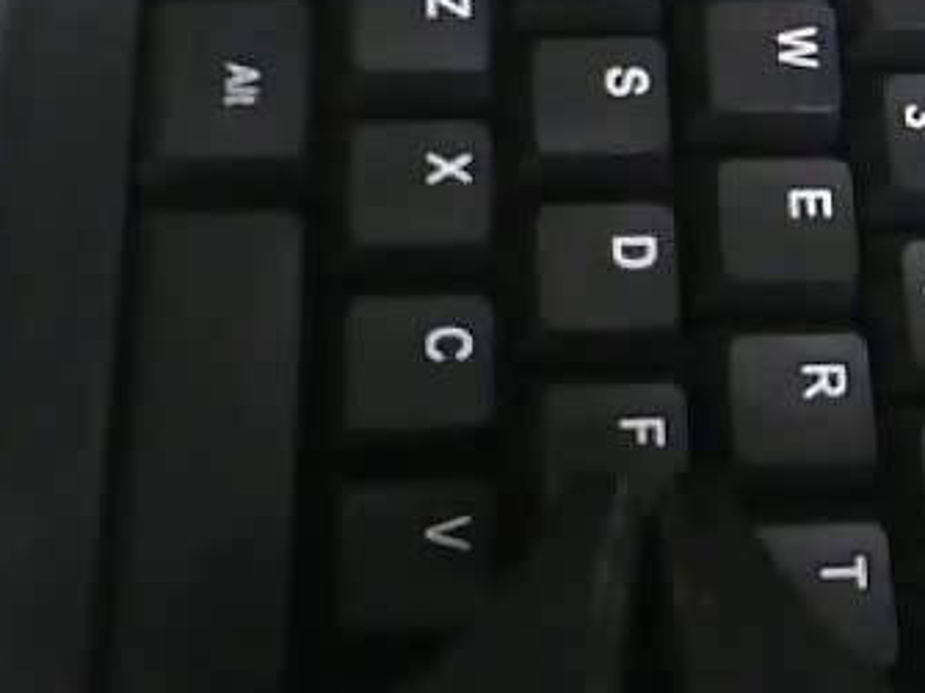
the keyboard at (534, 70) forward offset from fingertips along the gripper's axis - 1.6 inches
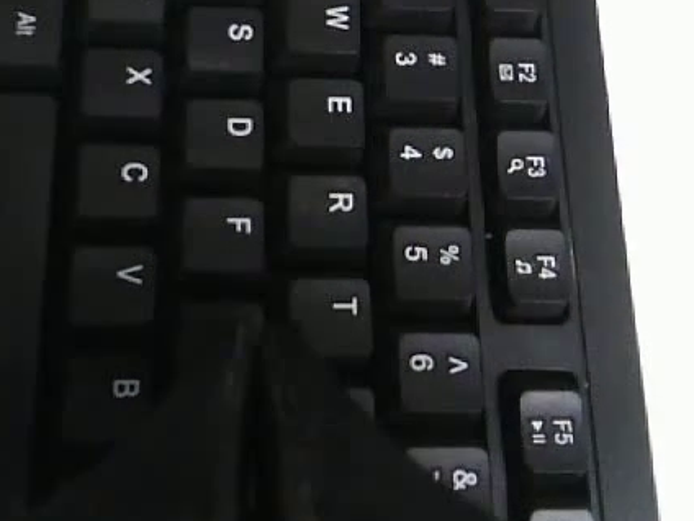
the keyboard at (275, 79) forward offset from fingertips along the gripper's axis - 2.0 inches
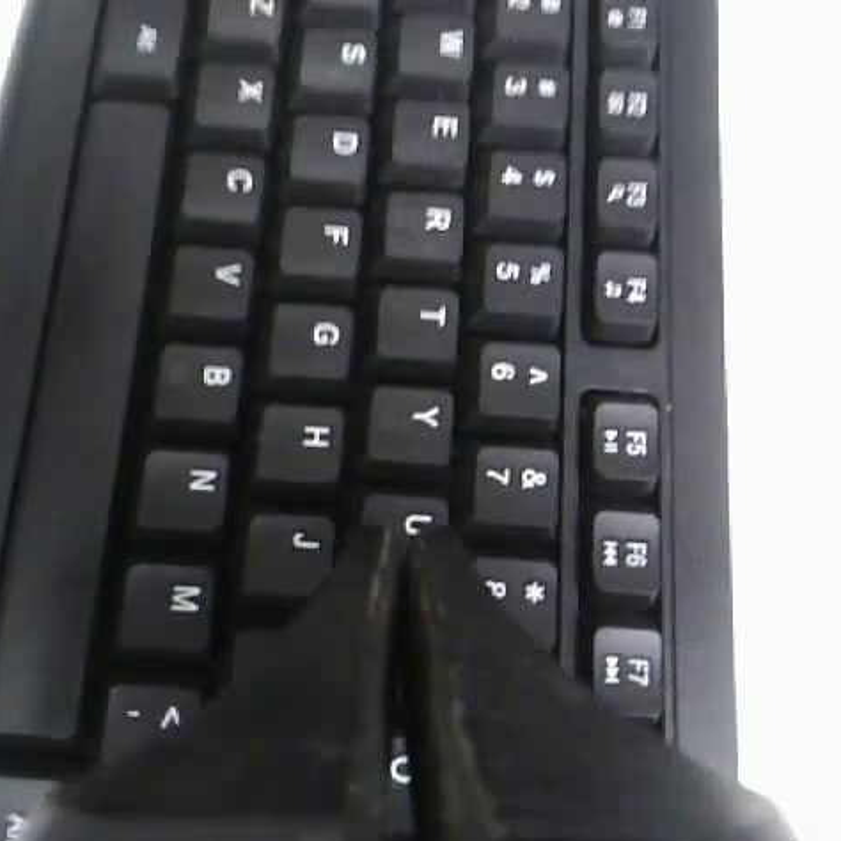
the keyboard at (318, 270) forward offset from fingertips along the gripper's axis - 2.2 inches
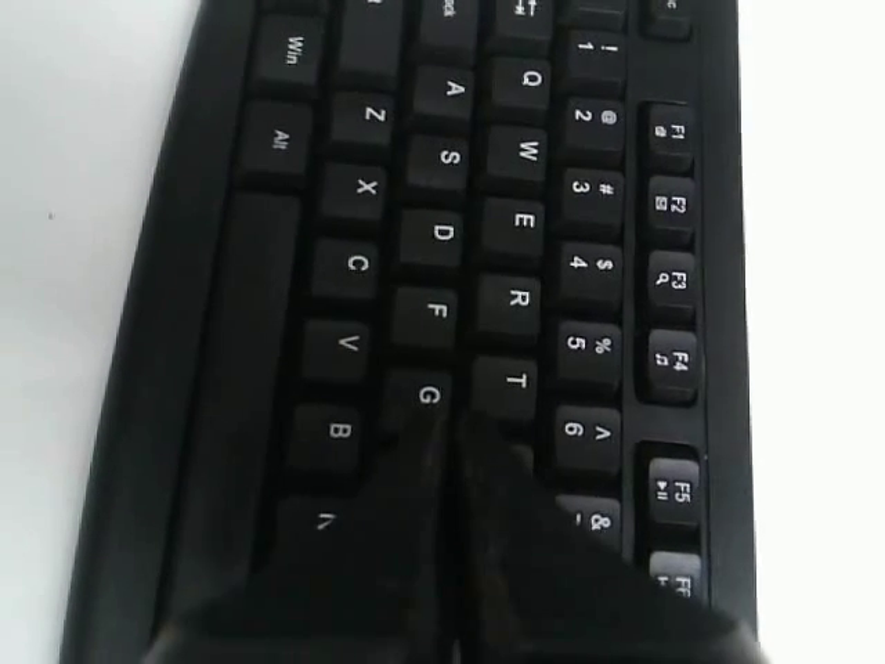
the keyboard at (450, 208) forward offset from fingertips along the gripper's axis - 2.3 inches
